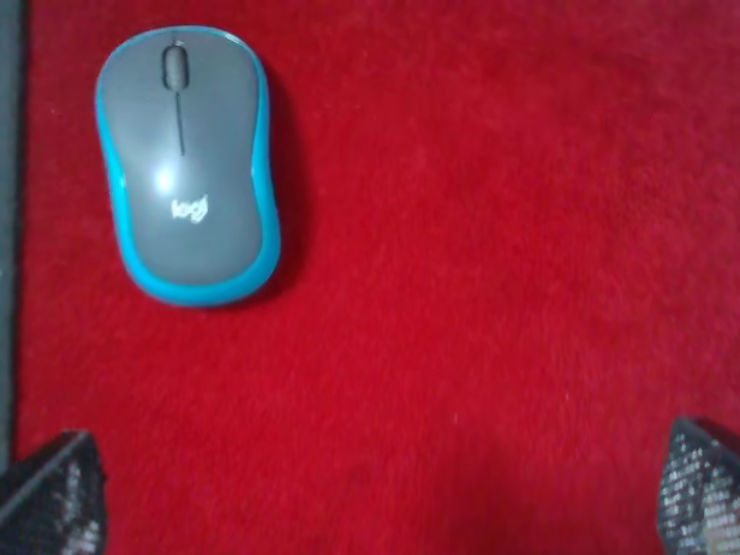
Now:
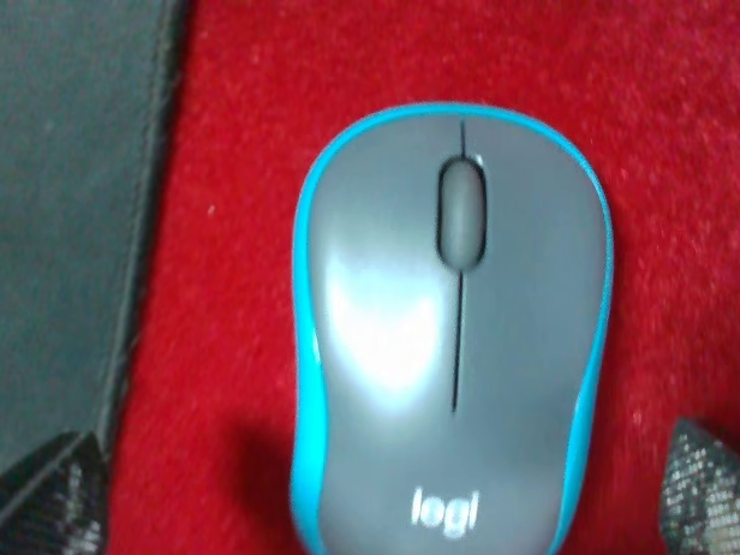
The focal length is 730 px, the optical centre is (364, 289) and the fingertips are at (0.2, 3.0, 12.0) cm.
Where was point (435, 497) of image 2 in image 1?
[184, 203]
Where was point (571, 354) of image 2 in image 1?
[242, 124]
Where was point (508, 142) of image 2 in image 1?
[198, 37]
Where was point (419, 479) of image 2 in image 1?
[174, 195]
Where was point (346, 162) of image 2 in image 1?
[117, 62]
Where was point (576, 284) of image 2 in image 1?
[238, 94]
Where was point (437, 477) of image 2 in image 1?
[183, 191]
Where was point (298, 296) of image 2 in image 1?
[103, 135]
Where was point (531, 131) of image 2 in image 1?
[210, 31]
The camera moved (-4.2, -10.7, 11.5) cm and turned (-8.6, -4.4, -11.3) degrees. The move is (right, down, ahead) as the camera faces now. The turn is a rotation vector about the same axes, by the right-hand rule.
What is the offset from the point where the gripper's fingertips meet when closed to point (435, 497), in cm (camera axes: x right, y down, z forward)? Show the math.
In image 1: (184, 203)
Lens distortion: small
With the camera's turn undone = (184, 203) rotated by (8.6, 4.4, 11.3) degrees = (269, 63)
Disparity in y = 63 − 497 = -434 px
Pixels from centre = 63 − 289 = -226 px
Depth = (focal length × move down − pixels from centre × move ahead) / disparity = (730 × (-10.7) − (-226) × 11.5) / (-434) = (-7811 − (-2599)) / (-434) = -5212 / (-434) = 12.0 cm
Right of the camera = (x − centre x) × depth / focal length = (435 − 364) × 12.0 / 730 = 1.2 cm
Down from the camera = (y − centre y) × depth / focal length = (497 − 289) × 12.0 / 730 = 3.4 cm
From the fingertips = (right, down, depth) − fingertips = (1.2, 3.4, 12.0) − (0.2, 3.0, 12.0) = (1.0, 0.4, 0.0) cm
Between the fingers? yes
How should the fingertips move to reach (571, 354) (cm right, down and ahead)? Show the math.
In image 1: (242, 124)
Lens distortion: small
With the camera's turn undone = (242, 124) rotated by (8.6, 4.4, 11.3) degrees = (341, -10)
Disparity in y = -10 − 354 = -364 px
Pixels from centre = -10 − 289 = -299 px
Depth = (focal length × move down − pixels from centre × move ahead) / disparity = (730 × (-10.7) − (-299) × 11.5) / (-364) = (-7811 − (-3438.5)) / (-364) = -4372.5 / (-364) = 12.0 cm
Right of the camera = (x − centre x) × depth / focal length = (571 − 364) × 12.0 / 730 = 3.4 cm
Down from the camera = (y − centre y) × depth / focal length = (354 − 289) × 12.0 / 730 = 1.1 cm
From the fingertips = (right, down, depth) − fingertips = (3.4, 1.1, 12.0) − (0.2, 3.0, 12.0) = (3.2, -1.9, 0.0) cm
Between the fingers? no
